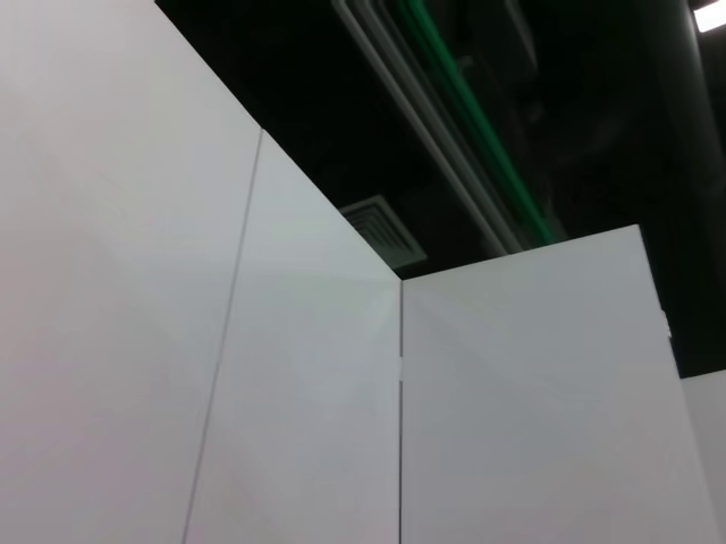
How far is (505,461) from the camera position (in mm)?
986

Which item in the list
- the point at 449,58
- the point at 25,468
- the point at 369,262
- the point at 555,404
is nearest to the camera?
the point at 25,468

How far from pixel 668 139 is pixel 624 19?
78.5 cm

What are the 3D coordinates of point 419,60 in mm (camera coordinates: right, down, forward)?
(251, -849, 2736)

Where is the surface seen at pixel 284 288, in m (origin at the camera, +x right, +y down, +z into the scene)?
(-0.094, 0.017, 0.908)

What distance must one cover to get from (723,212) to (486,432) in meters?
3.450

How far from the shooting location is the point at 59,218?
0.603 metres

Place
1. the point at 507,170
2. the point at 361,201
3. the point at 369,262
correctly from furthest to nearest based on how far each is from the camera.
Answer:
the point at 361,201
the point at 507,170
the point at 369,262

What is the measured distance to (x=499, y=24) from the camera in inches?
113.46

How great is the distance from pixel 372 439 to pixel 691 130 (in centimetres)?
305.7

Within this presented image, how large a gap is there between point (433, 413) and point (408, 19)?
191.4 cm

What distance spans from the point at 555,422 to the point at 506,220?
2.528 metres

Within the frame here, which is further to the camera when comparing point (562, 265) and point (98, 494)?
point (562, 265)

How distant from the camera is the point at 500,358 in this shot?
1.093 m

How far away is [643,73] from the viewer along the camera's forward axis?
10.354ft

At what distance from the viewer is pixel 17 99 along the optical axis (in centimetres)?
60.4

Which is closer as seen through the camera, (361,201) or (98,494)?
(98,494)

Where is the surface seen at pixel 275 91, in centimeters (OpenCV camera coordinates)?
(-35.7, -82.3, 308.7)

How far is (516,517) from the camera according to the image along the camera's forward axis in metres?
0.931

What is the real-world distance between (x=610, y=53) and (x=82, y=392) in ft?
10.031

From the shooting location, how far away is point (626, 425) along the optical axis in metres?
0.948

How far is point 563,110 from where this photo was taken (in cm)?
335.8

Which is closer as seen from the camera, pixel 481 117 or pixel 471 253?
pixel 481 117
